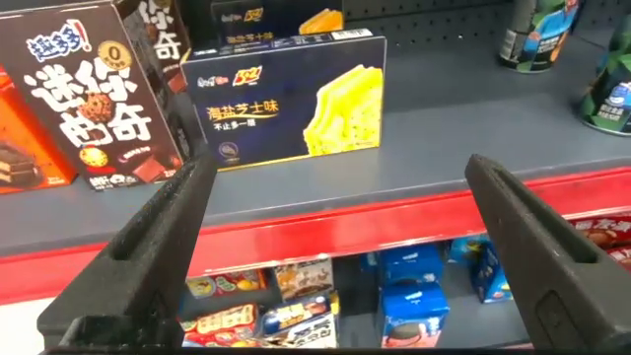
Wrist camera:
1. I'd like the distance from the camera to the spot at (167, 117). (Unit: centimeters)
24.9 centimeters.
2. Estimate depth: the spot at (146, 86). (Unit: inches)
8.9 inches.
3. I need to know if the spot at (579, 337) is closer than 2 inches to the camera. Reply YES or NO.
NO.
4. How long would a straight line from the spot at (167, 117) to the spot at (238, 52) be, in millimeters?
75 millimeters.
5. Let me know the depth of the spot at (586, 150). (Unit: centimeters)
29.2 centimeters.
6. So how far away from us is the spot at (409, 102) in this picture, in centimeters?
37.2 centimeters.
